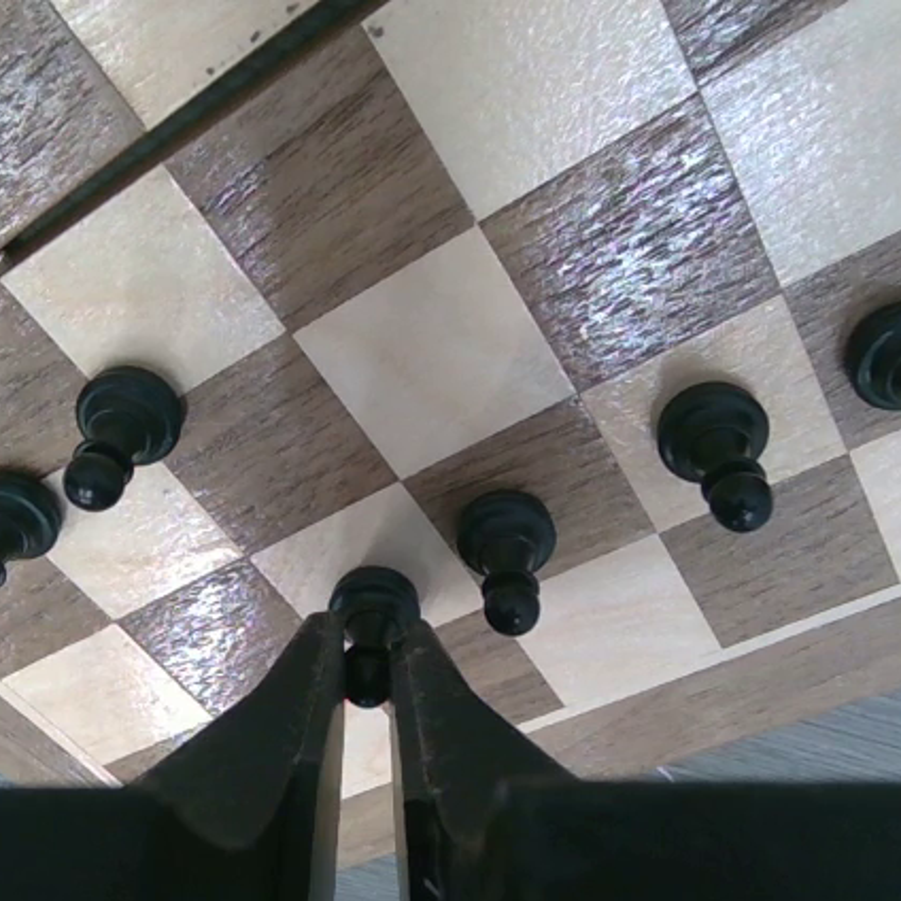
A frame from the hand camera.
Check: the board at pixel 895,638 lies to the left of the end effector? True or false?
false
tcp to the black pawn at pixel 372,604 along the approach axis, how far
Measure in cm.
approximately 0.6 cm
